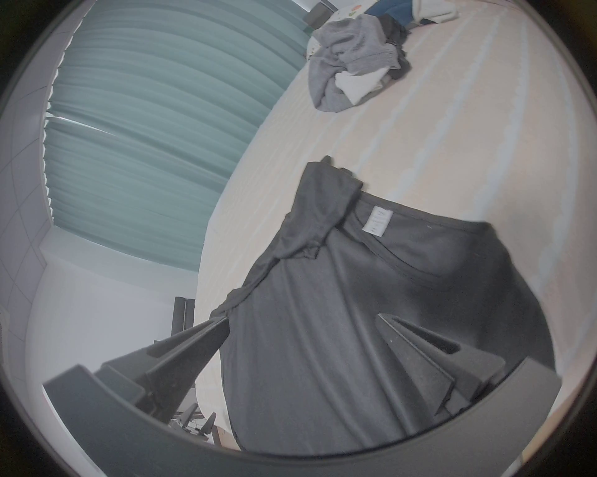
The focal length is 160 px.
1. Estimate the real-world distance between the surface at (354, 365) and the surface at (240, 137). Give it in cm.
158.8 cm
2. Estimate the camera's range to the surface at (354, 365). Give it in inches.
4.9 in
